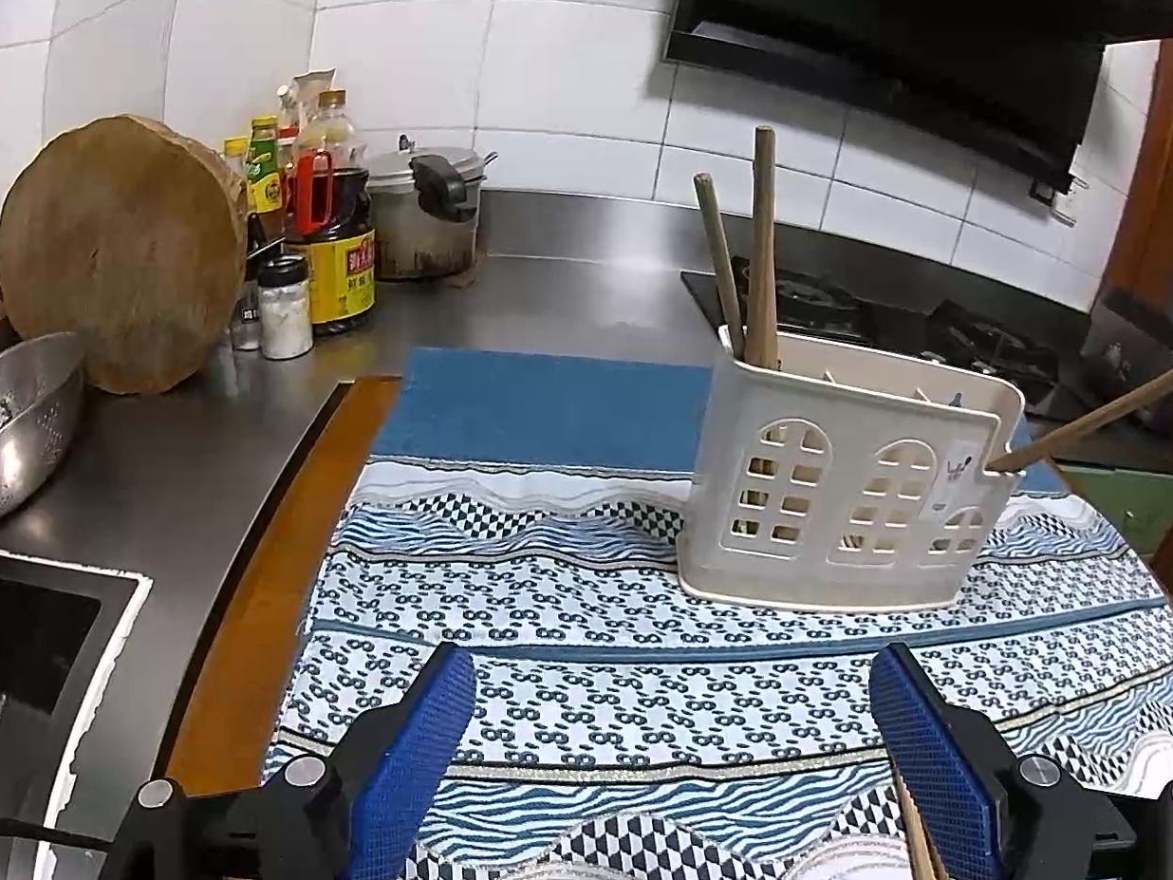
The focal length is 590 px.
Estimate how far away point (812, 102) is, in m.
0.872
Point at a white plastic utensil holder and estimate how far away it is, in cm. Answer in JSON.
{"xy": [843, 486], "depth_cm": 29.1}
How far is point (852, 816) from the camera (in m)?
0.237
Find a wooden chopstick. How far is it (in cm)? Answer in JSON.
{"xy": [1074, 426], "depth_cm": 26.4}
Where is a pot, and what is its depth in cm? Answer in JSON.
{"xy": [426, 195], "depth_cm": 64.6}
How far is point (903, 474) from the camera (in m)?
0.287
